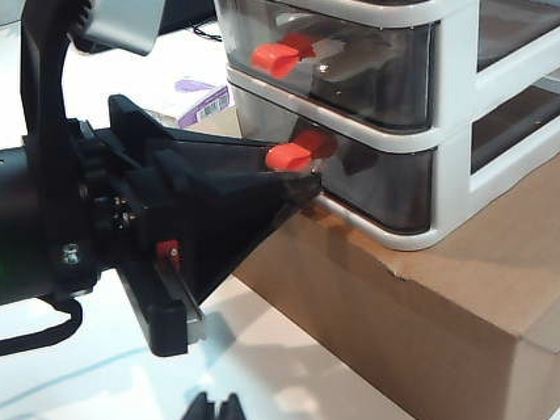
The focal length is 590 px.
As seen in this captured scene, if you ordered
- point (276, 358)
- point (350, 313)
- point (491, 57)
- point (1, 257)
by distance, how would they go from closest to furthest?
point (1, 257), point (491, 57), point (350, 313), point (276, 358)

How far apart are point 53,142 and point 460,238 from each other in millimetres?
170

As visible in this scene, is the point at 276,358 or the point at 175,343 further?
the point at 276,358

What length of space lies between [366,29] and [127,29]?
0.084 m

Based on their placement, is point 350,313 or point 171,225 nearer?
point 171,225

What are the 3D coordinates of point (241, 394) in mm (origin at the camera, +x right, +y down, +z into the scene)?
(-20, 98, 321)

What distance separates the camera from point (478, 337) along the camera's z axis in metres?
0.231

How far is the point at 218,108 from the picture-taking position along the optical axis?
0.565 meters

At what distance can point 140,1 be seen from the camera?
186 millimetres

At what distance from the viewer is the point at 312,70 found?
0.814 ft

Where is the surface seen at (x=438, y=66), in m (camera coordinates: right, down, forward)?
(0.057, -0.052, 0.214)

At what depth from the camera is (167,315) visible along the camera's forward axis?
21.4cm

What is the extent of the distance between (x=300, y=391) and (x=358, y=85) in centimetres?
16.8

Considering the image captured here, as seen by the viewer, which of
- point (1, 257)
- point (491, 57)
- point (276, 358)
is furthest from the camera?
point (276, 358)

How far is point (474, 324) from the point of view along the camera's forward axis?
229 millimetres

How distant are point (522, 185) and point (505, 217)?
26mm

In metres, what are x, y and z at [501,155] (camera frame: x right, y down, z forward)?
(0.103, -0.025, 0.278)

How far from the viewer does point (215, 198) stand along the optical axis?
235mm

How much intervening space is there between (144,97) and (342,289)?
1.372ft

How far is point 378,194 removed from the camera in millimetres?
250

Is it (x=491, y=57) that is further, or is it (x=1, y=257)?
(x=491, y=57)

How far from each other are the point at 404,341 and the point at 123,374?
0.165 meters

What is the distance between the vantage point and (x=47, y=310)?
39.2 centimetres
